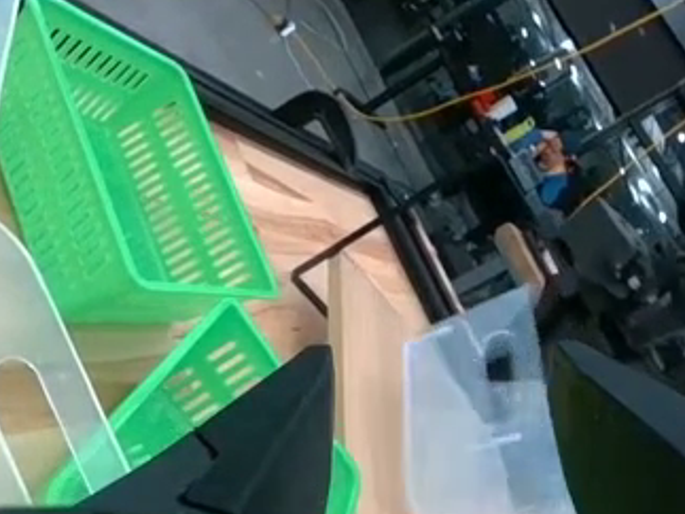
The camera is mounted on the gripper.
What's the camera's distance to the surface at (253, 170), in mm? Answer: 577 mm
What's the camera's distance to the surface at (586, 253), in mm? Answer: 396 mm
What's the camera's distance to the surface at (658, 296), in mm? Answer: 393 mm
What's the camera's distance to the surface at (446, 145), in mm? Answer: 4850 mm
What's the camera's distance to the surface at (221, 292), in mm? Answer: 318 mm
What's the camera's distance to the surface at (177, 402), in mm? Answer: 332 mm
